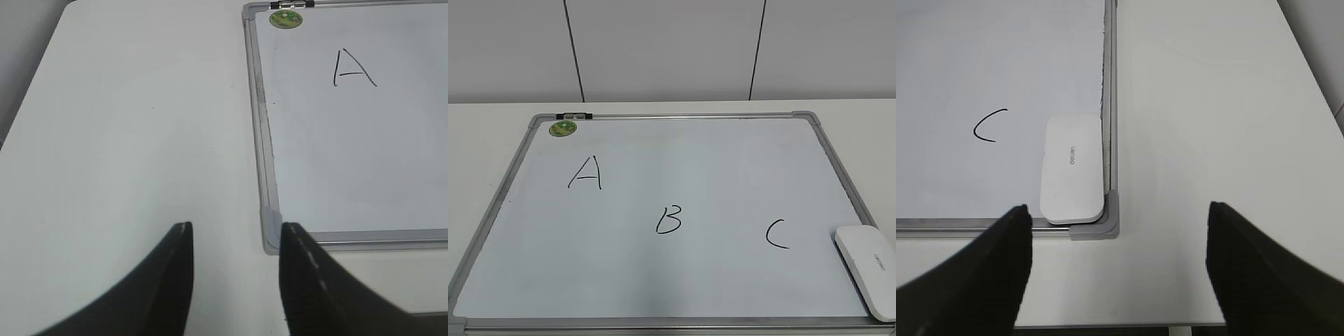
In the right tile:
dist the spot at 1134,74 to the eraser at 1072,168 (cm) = 18.7
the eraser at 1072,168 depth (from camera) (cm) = 36.1
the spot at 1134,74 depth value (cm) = 47.8
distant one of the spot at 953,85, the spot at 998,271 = spot at 953,85
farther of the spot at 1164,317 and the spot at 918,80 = spot at 918,80
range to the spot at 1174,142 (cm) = 40.3
